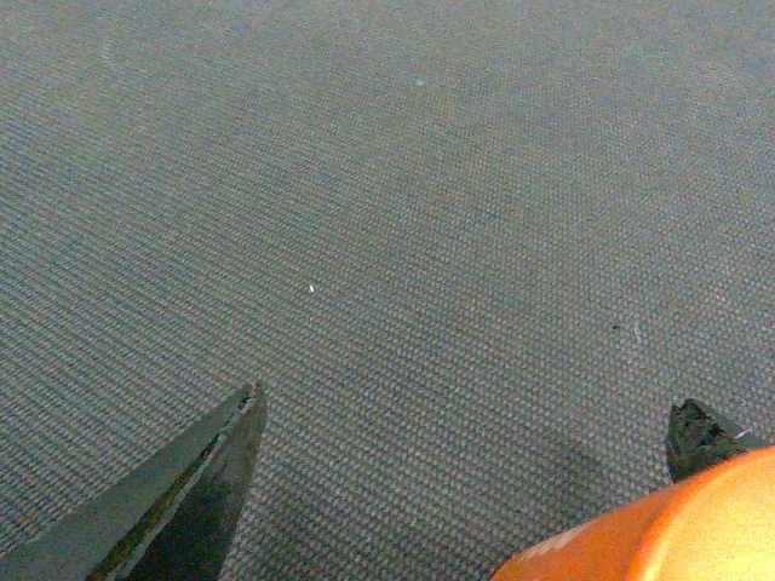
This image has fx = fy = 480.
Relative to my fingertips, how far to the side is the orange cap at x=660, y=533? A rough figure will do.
0.02 m right.
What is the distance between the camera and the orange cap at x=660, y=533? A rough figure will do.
0.05 m.
